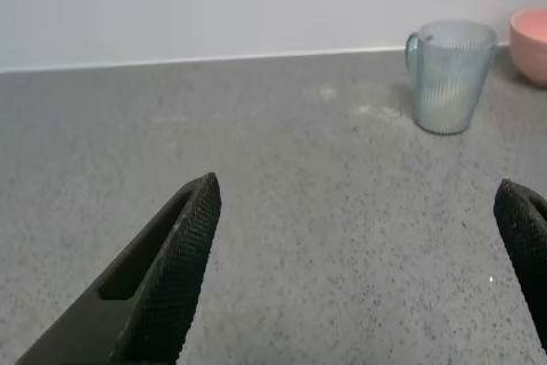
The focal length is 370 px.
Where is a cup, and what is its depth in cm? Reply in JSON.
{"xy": [449, 74], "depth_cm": 39.3}
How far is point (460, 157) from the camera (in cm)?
41.6
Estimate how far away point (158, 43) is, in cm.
63.8
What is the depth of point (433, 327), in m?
0.276
